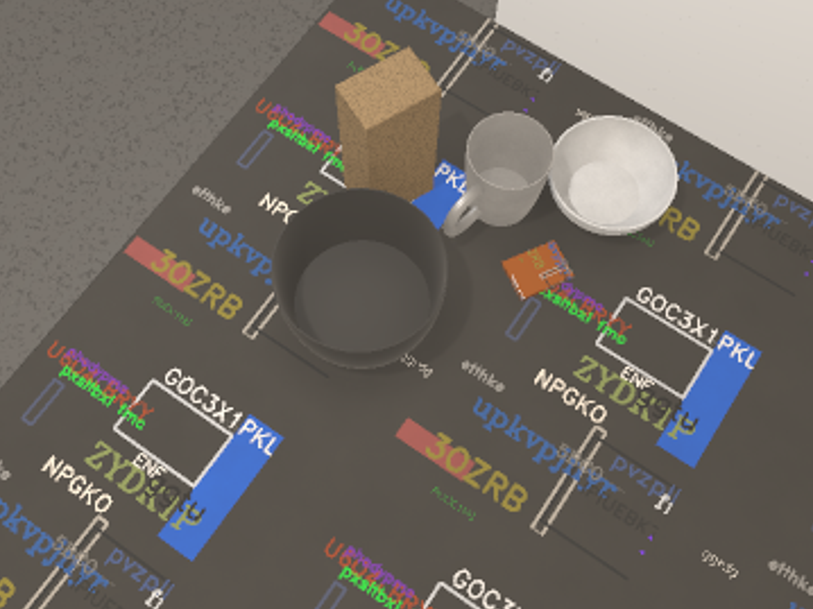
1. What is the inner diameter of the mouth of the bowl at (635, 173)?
approx. 10.7 centimetres
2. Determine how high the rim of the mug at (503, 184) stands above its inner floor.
approx. 8.3 centimetres
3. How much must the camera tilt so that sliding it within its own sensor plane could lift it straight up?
approx. 69°
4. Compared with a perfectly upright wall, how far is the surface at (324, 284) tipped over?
approx. 90°
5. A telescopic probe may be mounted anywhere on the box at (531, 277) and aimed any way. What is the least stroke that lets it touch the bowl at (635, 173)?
approx. 2.4 centimetres
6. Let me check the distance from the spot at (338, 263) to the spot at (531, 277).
approx. 17.0 centimetres
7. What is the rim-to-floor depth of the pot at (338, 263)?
approx. 7.8 centimetres
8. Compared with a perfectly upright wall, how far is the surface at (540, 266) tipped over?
approx. 90°
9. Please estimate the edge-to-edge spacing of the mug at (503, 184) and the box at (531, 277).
approx. 2.9 centimetres
